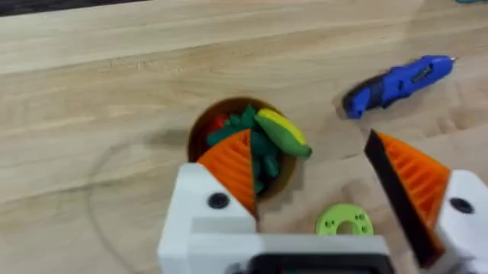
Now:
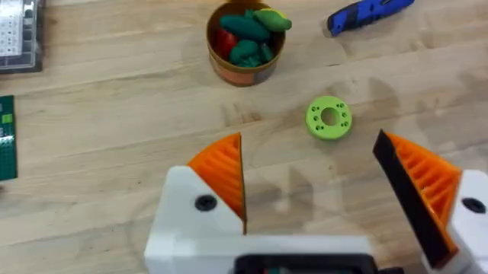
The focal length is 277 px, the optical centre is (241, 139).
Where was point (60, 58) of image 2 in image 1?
out of view
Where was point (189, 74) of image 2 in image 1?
[162, 179]
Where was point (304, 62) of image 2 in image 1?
[314, 155]
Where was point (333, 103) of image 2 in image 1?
[351, 213]
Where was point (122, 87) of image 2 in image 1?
[65, 204]
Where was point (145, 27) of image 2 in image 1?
[97, 111]
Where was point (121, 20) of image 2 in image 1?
[62, 102]
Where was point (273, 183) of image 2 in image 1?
out of view
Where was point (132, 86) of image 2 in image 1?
[80, 202]
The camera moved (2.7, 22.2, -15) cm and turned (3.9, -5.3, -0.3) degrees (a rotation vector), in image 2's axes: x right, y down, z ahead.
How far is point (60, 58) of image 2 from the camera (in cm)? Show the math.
In image 1: out of view, so can't triangulate
Depth by eye ≈ 55.8 cm
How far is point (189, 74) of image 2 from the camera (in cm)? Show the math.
In image 1: (162, 179)
Lens distortion: small
Corrected for the turn = (162, 179) rotated by (-3.9, 5.3, 0.3) degrees = (188, 197)
Parallax in y = 197 - 74 = 123 px
Pixels from centre = 197 - 139 = 58 px
Depth = (focal length × move down - pixels from centre × move ahead) / parallax = (277 × 22.2 - 58 × (-15)) / 123 = (6149.4 - (-870)) / 123 = 7019.4 / 123 = 57.1 cm
